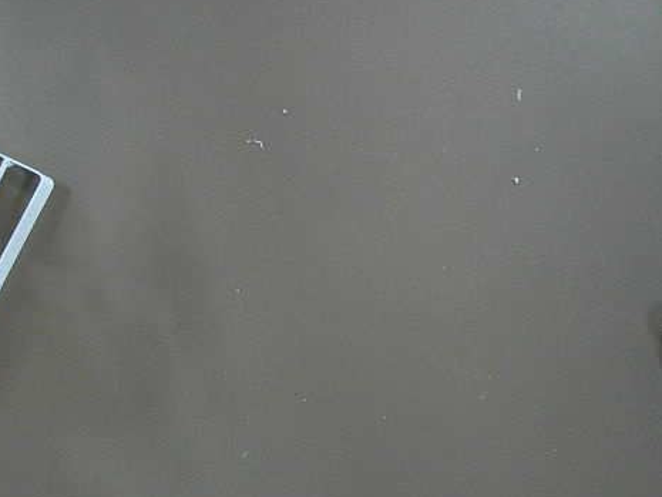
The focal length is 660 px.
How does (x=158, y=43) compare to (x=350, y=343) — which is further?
(x=158, y=43)

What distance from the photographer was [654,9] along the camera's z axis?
16.28 inches

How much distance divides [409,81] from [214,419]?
235mm

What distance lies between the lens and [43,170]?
16.14 inches

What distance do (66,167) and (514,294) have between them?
28.2cm

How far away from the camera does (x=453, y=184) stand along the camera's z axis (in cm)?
40.2

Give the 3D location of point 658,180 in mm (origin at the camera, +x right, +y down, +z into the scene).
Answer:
(200, -42, 398)

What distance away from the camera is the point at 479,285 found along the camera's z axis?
1.289ft

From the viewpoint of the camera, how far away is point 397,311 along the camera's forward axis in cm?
39.2

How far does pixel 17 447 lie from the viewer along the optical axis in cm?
38.8

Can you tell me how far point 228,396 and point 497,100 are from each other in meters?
0.242

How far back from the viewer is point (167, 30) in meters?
0.420

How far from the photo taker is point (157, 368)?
15.43 inches

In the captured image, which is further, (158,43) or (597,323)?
(158,43)

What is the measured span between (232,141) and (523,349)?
0.215 m

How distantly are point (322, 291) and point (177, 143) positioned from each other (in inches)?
5.03

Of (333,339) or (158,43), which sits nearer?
(333,339)

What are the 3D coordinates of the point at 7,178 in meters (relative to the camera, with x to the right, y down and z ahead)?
(-0.196, -0.042, 0.408)

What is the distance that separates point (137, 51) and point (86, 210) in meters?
0.104

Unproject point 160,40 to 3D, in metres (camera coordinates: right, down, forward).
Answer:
(-0.107, -0.131, 0.419)

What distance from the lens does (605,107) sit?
0.405 meters
